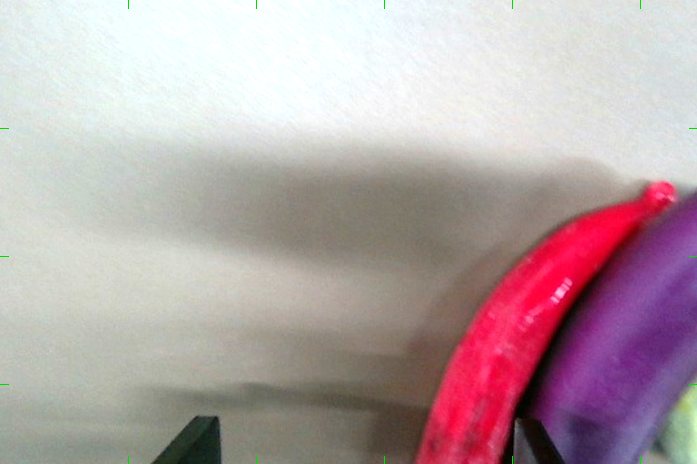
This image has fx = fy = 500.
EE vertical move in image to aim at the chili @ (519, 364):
up
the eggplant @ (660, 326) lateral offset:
82 millimetres right
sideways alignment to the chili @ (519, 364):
47 millimetres right
